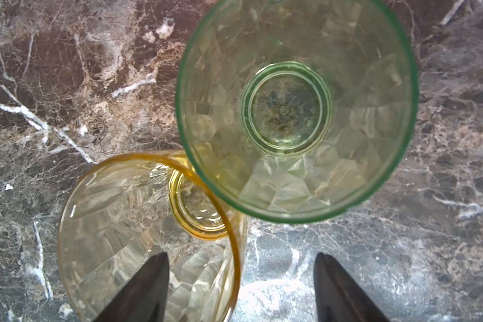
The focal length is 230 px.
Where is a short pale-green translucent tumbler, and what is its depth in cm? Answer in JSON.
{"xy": [298, 90], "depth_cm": 16.8}
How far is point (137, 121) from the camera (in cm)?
19.4
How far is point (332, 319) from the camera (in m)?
0.074
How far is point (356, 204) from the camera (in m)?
0.080
